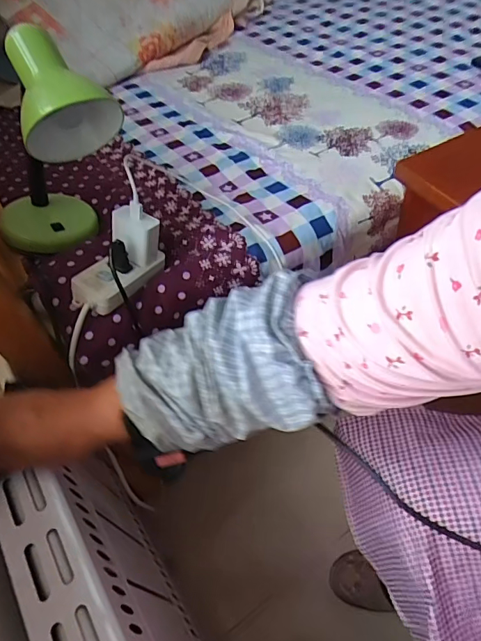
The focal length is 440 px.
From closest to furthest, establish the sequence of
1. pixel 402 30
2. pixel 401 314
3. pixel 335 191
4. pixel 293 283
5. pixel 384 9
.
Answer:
pixel 401 314
pixel 293 283
pixel 335 191
pixel 402 30
pixel 384 9

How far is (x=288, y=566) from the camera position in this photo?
1.349m

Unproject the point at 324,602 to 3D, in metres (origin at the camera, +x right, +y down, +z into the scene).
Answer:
(0.260, 0.876, 1.335)

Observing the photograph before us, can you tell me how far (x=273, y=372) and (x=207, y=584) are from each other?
1.276m

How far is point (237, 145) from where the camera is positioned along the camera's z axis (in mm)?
794

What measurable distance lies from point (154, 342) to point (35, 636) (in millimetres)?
240

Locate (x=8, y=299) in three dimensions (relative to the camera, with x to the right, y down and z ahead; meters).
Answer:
(-0.234, -0.021, 0.451)

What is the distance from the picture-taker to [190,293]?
0.581 metres

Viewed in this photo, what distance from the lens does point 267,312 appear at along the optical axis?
0.316 m

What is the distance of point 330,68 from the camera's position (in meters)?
0.980

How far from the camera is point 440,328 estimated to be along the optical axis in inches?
9.08

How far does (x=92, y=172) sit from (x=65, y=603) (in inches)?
25.18

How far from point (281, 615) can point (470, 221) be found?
1467mm

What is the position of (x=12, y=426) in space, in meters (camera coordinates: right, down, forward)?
(-0.198, 0.092, 0.387)

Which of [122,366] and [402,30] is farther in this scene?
[402,30]

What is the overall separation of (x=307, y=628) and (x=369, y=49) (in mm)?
1604

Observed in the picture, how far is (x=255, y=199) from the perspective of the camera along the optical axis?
0.676m

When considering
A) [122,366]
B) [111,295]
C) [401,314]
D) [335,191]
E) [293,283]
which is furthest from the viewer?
[335,191]

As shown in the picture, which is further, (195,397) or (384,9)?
(384,9)

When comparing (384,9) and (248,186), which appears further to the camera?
(384,9)

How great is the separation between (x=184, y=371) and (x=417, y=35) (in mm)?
1096

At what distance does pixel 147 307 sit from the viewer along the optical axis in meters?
0.558

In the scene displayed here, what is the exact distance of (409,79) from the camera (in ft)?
2.983
